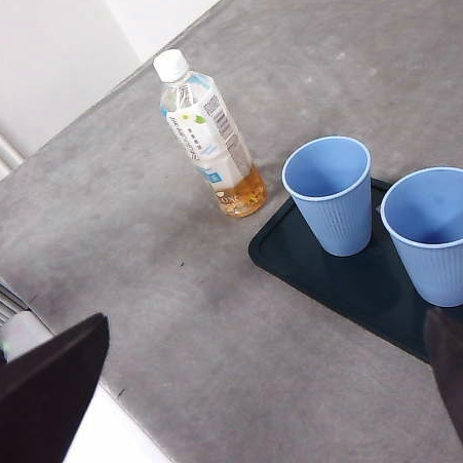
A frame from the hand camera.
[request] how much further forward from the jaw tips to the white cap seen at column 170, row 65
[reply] The white cap seen at column 170, row 65 lies ahead of the gripper tips, along the gripper axis, by 36.9 cm.
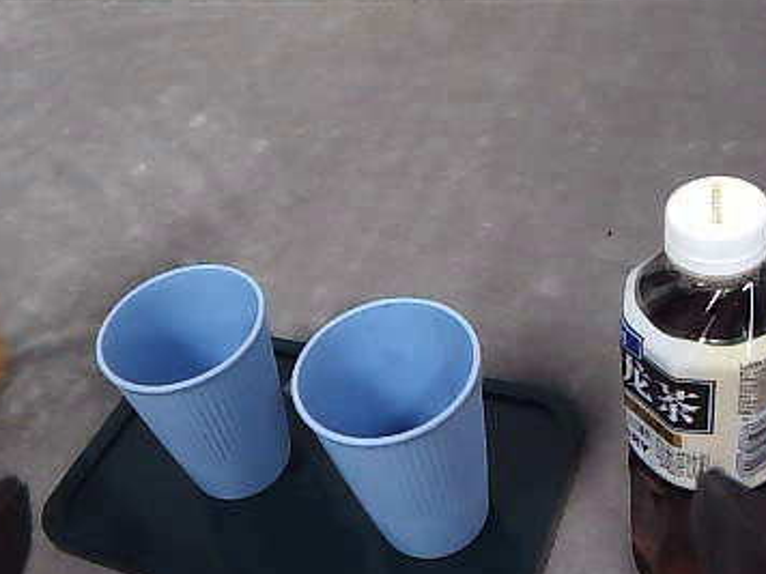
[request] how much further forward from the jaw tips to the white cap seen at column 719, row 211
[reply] The white cap seen at column 719, row 211 lies ahead of the gripper tips, along the gripper axis, by 18.1 cm.
